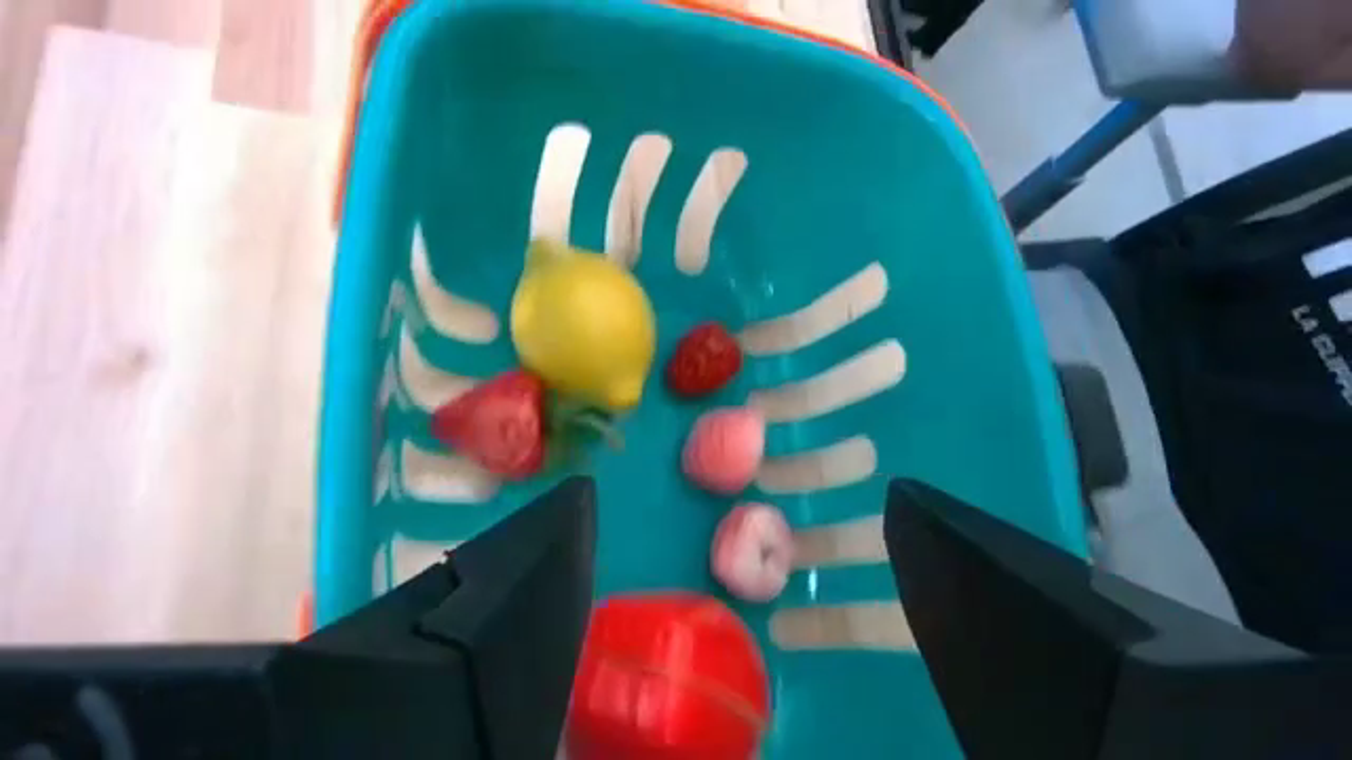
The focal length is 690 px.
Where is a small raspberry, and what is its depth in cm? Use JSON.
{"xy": [706, 359], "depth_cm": 24.1}
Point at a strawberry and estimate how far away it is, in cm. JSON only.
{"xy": [497, 421], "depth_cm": 19.9}
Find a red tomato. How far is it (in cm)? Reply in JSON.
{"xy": [664, 666], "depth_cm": 16.9}
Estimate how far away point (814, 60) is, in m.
0.20
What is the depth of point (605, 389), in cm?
20.0
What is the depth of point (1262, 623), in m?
0.48
